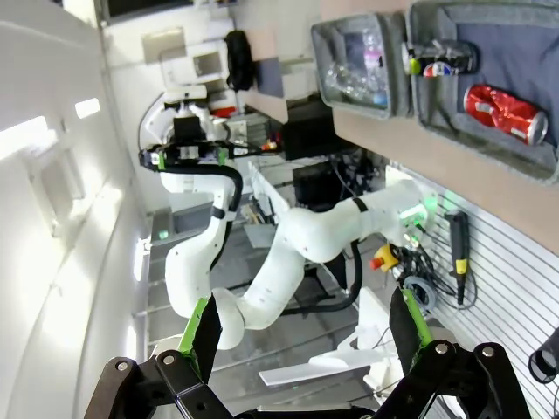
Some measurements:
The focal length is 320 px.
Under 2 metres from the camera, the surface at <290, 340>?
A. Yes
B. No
B.

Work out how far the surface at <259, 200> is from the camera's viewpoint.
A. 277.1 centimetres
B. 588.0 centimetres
A.

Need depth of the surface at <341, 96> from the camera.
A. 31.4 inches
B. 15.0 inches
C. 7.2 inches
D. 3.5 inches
A.

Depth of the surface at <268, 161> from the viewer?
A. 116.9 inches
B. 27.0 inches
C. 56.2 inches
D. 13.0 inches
A.

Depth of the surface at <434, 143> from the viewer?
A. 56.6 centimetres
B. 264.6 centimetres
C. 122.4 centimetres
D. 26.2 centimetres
A.

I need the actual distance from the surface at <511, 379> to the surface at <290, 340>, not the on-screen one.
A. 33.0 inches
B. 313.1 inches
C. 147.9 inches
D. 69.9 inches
C.

